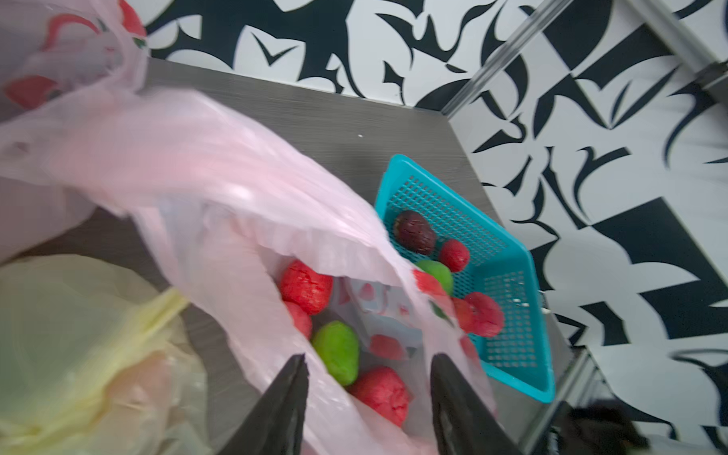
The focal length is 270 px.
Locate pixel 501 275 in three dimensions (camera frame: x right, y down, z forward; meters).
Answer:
(0.284, 0.092, 0.561)

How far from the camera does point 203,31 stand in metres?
0.403

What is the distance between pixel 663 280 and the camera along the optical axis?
1.905ft

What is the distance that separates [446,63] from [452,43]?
5.5cm

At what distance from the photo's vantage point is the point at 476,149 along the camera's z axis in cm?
85.2

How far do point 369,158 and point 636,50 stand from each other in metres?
0.596

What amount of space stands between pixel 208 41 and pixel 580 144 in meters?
0.814

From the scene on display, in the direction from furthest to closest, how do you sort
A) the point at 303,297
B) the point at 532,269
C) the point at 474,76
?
the point at 474,76 → the point at 532,269 → the point at 303,297

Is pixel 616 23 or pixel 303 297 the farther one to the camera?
pixel 616 23

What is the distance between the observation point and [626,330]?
0.643 metres

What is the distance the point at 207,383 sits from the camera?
27.8 centimetres

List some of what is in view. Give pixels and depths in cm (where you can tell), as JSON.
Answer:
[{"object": "pink plastic bag", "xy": [230, 166]}, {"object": "grey table", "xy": [305, 108], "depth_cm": 54.3}, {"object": "teal basket", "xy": [510, 304], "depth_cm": 51.4}]

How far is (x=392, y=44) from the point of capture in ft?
1.910

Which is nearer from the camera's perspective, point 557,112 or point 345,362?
point 345,362

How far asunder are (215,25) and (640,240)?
919 mm

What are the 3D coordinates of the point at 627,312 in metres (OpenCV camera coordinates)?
(0.614, 0.184, 0.636)

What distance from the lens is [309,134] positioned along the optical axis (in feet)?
1.690

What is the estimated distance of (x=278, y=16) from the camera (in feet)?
1.419
